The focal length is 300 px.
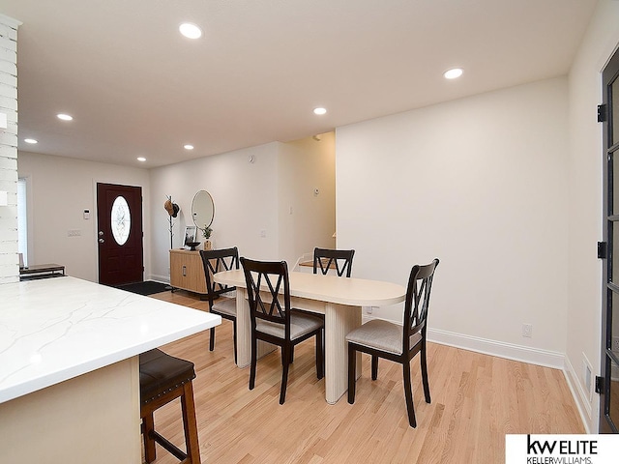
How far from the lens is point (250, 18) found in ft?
5.74

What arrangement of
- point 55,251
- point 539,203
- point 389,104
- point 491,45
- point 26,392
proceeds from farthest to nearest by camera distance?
1. point 55,251
2. point 389,104
3. point 539,203
4. point 491,45
5. point 26,392

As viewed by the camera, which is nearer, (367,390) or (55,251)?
(367,390)

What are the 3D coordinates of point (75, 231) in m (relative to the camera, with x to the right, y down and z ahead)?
(-4.33, -0.01, 5.50)

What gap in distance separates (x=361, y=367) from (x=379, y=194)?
1.87m

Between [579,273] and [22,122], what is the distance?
5.64 metres

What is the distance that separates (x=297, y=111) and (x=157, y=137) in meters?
2.21

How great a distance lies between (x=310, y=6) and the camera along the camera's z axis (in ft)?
5.42

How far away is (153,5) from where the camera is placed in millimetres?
1629

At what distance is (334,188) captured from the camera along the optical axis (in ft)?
17.5

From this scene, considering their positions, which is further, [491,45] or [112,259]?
[112,259]

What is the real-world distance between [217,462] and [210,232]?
13.2ft

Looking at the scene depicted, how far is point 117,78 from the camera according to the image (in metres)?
2.45

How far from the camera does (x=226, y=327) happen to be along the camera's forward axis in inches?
143

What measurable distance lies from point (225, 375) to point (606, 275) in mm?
2629

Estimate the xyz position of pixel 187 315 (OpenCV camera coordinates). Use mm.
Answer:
(-491, 336, 1193)

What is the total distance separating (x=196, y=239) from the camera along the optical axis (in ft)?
17.9

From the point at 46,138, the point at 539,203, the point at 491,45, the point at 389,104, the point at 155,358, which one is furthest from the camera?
the point at 46,138

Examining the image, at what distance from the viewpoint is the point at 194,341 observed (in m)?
3.23

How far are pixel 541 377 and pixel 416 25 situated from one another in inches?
110

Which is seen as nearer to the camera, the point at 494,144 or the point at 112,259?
the point at 494,144

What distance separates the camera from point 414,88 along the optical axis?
2.66 m

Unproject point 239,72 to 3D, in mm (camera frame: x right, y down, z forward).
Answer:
(-555, -1267, 2354)
